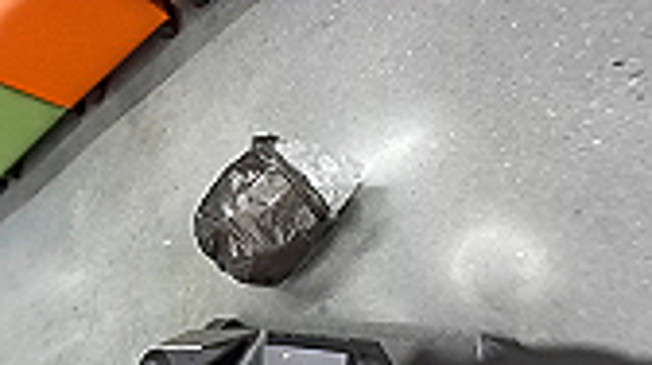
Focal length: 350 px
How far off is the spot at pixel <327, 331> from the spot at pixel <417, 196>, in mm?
361 mm
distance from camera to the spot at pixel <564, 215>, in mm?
640 mm
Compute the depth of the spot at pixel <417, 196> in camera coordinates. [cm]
76.6 cm
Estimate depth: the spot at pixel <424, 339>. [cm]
69.1 cm
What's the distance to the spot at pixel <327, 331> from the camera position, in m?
0.780 m
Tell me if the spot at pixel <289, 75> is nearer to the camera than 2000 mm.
yes
